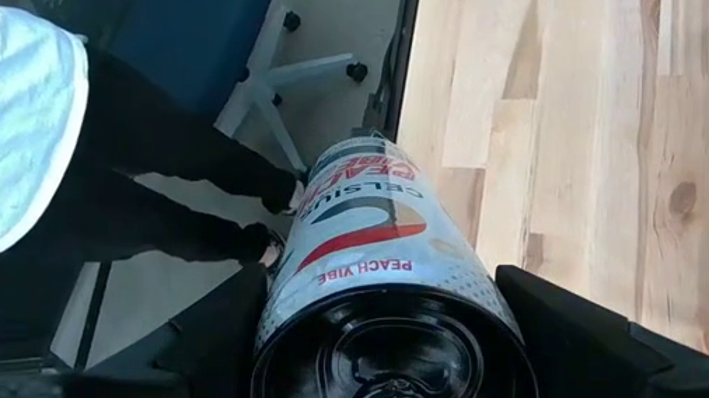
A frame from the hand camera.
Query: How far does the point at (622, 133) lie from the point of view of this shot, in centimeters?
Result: 39.3 cm
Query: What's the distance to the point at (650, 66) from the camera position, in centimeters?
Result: 39.7 cm
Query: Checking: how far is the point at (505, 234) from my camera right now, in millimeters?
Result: 413 mm
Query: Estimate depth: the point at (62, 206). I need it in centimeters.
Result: 67.7 cm
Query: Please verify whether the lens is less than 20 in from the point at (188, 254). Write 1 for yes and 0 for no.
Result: 0
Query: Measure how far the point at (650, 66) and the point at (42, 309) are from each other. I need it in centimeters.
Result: 214.0 cm
